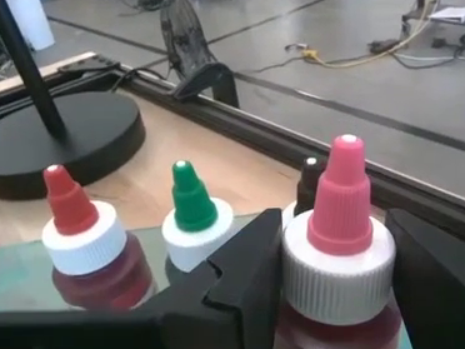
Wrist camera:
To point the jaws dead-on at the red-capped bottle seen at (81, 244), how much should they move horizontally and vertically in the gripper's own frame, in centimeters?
Move 8.9 cm to the left and 2.7 cm down.
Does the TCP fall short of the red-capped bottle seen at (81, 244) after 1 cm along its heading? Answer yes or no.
yes
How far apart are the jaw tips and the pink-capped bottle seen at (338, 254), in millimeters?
I'd put it at 20 mm.
